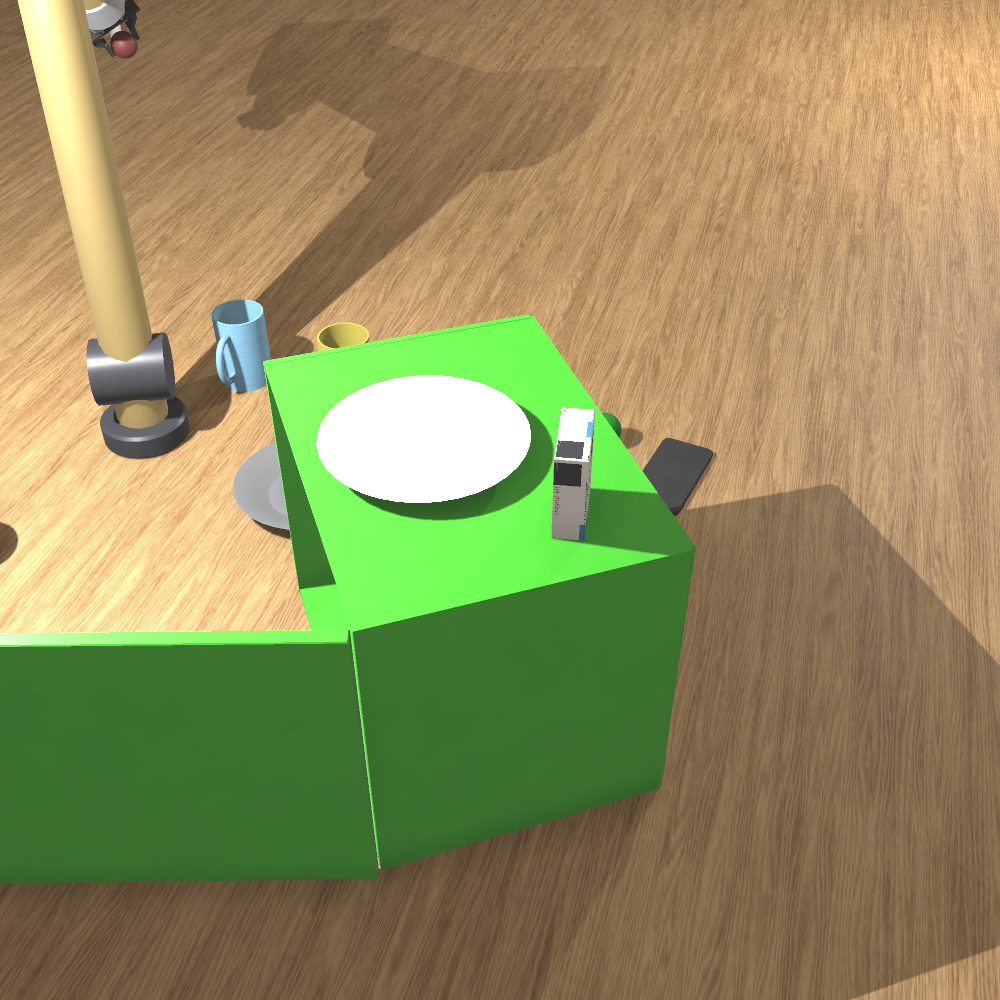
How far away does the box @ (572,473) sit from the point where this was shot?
0.90 metres
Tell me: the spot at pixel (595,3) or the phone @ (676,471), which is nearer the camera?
the phone @ (676,471)
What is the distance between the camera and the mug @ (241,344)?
1.62 metres
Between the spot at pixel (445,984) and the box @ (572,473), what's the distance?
0.45 metres
